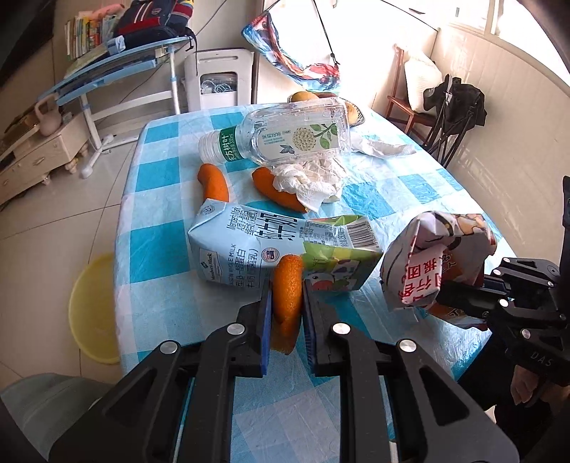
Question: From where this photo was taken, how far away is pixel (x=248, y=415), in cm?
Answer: Approximately 10.1 cm.

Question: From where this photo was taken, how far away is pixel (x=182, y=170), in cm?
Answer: Approximately 23.5 cm.

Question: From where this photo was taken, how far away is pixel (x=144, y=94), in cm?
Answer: Approximately 95.9 cm.

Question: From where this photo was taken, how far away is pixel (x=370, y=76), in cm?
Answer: Approximately 104.8 cm.

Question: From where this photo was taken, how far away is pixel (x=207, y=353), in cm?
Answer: Approximately 6.2 cm.

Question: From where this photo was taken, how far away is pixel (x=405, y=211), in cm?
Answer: Approximately 23.4 cm.

